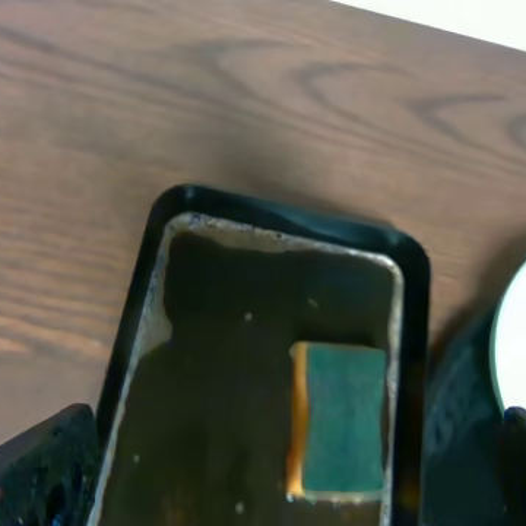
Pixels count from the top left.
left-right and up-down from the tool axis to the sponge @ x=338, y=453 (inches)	right by 1, down by 6
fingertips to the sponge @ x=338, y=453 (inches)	8
